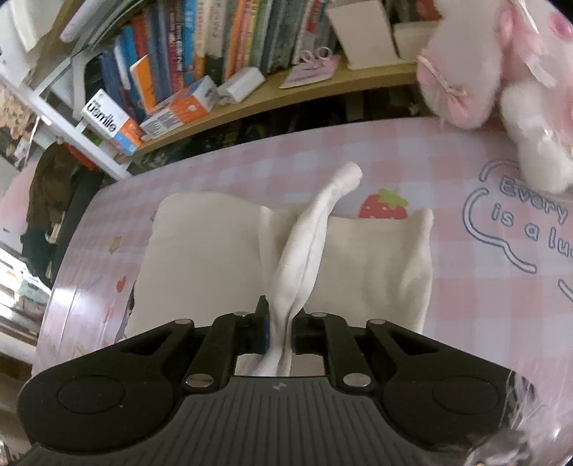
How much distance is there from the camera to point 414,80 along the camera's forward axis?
0.20 metres

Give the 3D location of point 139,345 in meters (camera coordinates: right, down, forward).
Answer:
(-0.042, 0.033, 0.070)

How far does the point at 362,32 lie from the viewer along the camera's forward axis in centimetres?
18.8

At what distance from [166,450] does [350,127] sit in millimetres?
280

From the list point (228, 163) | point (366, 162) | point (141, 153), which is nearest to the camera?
point (366, 162)

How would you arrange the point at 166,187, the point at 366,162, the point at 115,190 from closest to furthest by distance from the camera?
the point at 366,162 < the point at 166,187 < the point at 115,190

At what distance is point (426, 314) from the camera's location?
0.14 m

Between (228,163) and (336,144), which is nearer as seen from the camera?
(336,144)

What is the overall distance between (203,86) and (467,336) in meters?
0.41

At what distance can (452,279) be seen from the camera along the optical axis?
0.14 m

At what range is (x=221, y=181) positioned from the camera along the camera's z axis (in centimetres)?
31.1

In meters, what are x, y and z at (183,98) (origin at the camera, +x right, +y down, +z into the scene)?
(-0.136, -0.203, 0.332)

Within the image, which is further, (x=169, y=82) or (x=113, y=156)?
(x=113, y=156)

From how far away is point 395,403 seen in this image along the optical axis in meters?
0.05

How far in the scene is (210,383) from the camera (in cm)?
5.7

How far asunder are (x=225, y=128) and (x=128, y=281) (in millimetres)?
339

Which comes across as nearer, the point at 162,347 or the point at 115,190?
the point at 162,347

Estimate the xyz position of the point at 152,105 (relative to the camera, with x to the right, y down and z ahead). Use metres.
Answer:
(-0.228, -0.244, 0.409)

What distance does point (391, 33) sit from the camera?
18.0cm

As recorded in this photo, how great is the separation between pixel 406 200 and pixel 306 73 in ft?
0.65

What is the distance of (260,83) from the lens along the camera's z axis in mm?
305

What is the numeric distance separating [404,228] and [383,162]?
70 millimetres

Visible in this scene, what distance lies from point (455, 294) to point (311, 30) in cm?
30.2
